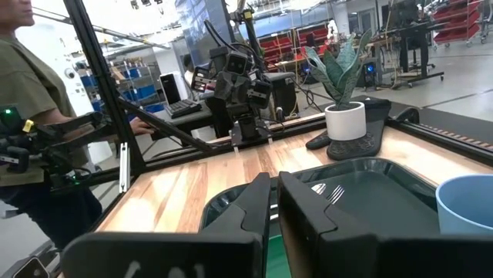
For alignment with the cup near (464, 193), how should the TCP move across and up or down in its own frame, in mm? Digits only. Positive means right and down.
Answer: (209, 83)
From the tips of the fingers, how far forward along the approach axis is the cup near (464, 193), in mm? Digits only.
Answer: 122
